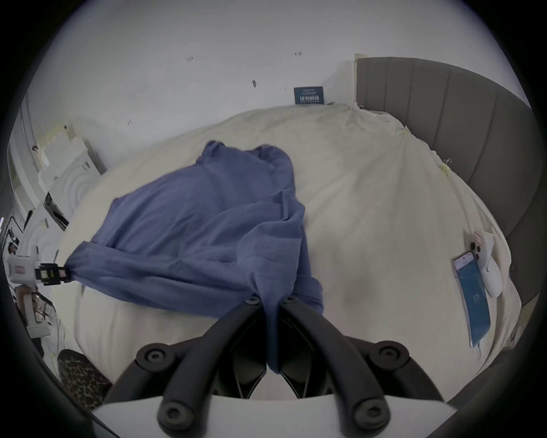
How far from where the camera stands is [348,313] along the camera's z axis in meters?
0.15

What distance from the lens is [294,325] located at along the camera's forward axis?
0.223 ft

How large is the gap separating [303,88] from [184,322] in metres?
1.12

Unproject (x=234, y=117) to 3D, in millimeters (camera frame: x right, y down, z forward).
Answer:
(-215, -556, 756)

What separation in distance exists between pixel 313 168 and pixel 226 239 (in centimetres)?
21.7

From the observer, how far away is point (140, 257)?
0.21 m

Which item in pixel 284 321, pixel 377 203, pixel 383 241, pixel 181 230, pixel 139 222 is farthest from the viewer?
pixel 139 222

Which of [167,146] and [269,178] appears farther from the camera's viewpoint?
[167,146]

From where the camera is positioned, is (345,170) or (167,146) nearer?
(345,170)

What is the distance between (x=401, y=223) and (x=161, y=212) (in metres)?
0.44

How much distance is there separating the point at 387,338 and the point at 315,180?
0.27 meters

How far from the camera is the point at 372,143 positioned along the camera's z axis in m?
0.34

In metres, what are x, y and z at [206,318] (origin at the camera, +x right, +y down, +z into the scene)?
(-0.085, 0.124, 0.167)

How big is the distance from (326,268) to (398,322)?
0.12 meters

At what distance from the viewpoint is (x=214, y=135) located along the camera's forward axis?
585 millimetres

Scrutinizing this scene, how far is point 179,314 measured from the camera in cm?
17.1

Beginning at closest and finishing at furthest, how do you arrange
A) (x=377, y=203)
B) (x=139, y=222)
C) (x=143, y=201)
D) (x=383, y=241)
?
(x=383, y=241)
(x=377, y=203)
(x=139, y=222)
(x=143, y=201)

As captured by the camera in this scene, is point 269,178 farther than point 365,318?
Yes

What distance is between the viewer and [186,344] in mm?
51

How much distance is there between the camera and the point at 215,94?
0.75 meters

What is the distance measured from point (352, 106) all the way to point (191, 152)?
718mm

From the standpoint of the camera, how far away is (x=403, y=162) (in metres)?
0.27

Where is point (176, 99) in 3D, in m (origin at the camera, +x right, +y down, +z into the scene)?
(-0.624, -0.769, 0.722)
